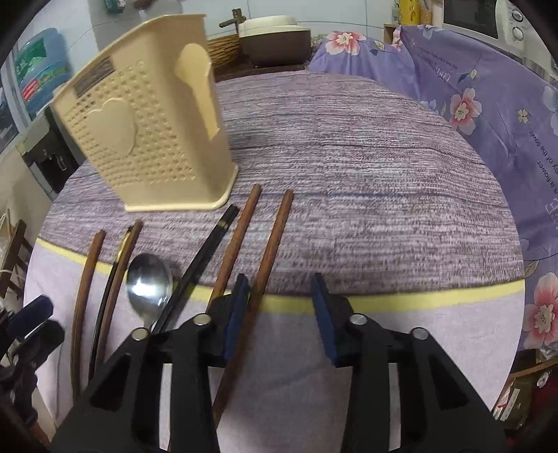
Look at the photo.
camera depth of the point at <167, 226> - 17.4 centimetres
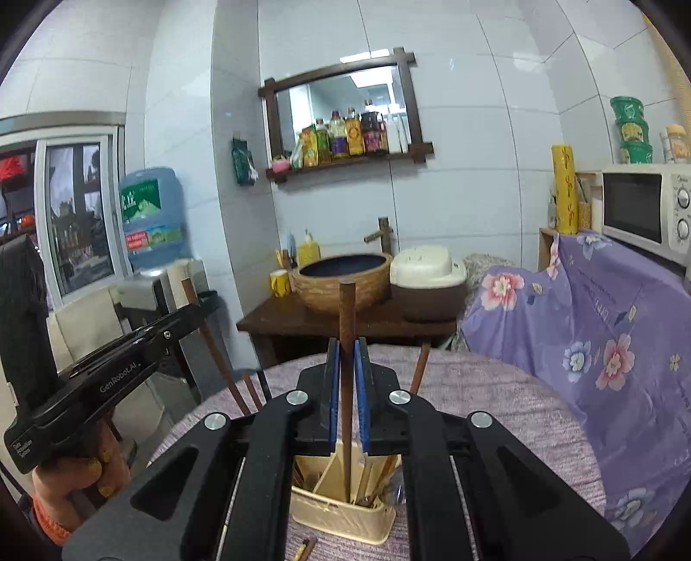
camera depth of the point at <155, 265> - 83.6 centimetres
